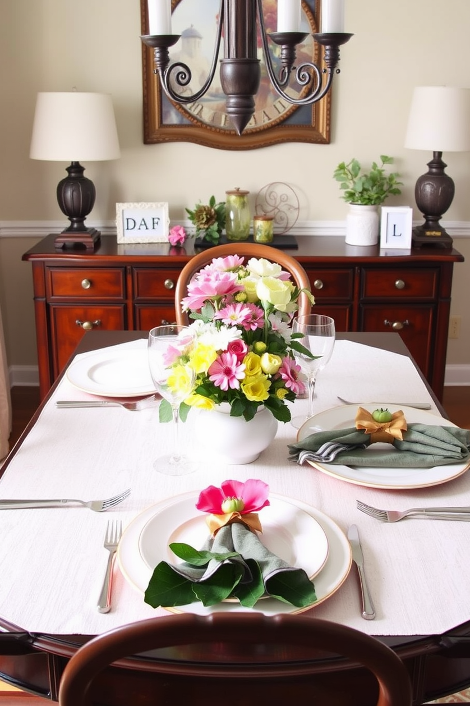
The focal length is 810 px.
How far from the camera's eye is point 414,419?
65.2 inches

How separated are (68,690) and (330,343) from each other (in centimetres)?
92

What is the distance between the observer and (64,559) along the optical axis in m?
1.18

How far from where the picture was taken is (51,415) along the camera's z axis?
1.70m

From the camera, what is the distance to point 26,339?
3.81m

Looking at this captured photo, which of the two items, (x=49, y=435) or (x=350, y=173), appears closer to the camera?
(x=49, y=435)

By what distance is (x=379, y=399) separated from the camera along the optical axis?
1.80 m

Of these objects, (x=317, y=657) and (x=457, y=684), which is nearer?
(x=317, y=657)

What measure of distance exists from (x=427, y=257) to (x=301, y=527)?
7.04ft

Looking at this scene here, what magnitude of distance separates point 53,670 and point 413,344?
2.49 metres

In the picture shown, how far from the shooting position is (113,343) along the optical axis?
215 cm

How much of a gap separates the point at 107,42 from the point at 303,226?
1156 mm

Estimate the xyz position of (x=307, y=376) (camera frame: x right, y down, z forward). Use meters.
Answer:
(0.14, 0.05, 1.58)

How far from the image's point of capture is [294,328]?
1566 millimetres

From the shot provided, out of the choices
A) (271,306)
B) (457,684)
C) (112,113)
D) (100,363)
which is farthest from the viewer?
(112,113)

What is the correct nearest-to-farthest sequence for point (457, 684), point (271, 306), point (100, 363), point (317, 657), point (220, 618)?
point (220, 618) → point (317, 657) → point (457, 684) → point (271, 306) → point (100, 363)

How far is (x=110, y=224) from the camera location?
363cm

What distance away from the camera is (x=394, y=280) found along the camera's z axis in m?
3.22

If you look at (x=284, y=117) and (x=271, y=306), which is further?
(x=284, y=117)

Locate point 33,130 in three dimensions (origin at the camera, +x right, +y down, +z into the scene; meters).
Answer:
(-0.79, -0.88, 3.16)

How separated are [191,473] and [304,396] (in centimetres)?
47

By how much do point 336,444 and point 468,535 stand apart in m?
0.31

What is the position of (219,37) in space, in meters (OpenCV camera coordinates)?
(-0.03, -0.59, 1.49)
